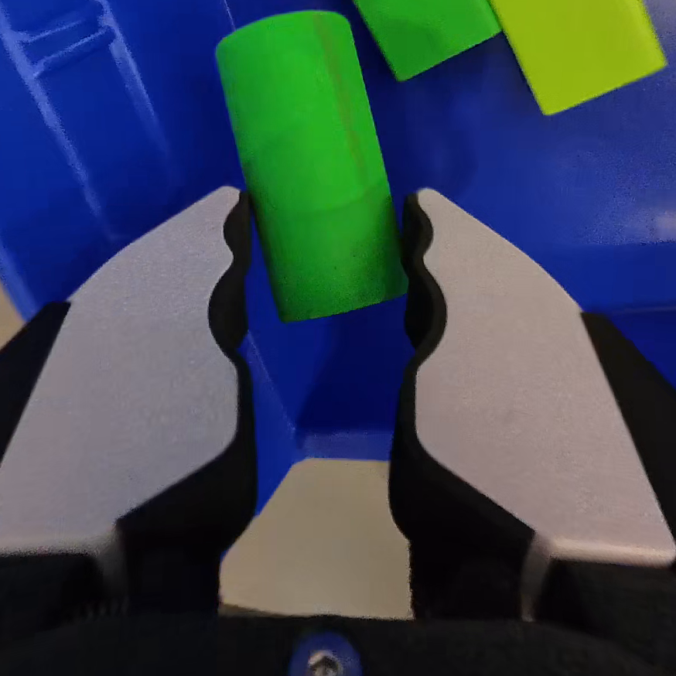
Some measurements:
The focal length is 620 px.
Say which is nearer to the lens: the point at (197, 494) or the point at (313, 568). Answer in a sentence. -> The point at (197, 494) is nearer the lens.
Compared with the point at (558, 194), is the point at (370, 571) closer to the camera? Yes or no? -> no
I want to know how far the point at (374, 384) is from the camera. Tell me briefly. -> Close to 21.4 cm.
